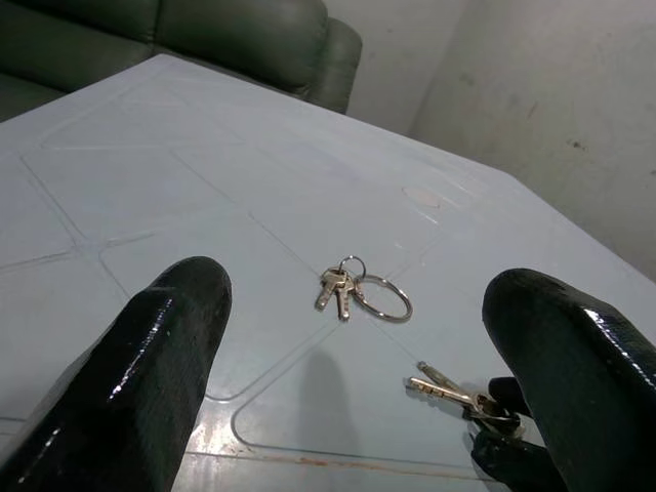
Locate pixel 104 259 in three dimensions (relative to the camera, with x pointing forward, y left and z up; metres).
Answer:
(0.205, 0.114, -0.007)

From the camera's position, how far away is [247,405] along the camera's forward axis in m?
0.162

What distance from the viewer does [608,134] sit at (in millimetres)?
881

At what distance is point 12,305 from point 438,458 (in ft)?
0.600

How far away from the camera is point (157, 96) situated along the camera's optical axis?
1.588 feet

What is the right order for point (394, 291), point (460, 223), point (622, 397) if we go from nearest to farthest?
point (622, 397), point (394, 291), point (460, 223)

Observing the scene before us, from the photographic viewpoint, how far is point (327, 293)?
0.243m

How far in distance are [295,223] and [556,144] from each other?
907mm

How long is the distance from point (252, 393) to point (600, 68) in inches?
43.10

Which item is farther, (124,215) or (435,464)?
(124,215)

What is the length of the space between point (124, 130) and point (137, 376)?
0.355 m

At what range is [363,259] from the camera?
0.303 metres

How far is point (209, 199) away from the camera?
11.85 inches

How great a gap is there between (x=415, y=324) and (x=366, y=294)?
0.035 metres

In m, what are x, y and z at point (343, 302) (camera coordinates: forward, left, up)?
(0.241, -0.005, -0.034)

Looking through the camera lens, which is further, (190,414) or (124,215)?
(124,215)

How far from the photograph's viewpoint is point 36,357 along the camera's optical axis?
5.77 inches

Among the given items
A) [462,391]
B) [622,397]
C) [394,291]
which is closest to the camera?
[622,397]

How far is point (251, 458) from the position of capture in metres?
0.144

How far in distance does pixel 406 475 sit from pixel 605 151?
3.108ft

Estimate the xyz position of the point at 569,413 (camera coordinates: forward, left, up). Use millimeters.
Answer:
(72, -41, -30)

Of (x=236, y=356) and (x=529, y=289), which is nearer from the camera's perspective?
(x=529, y=289)

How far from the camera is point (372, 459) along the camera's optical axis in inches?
6.38
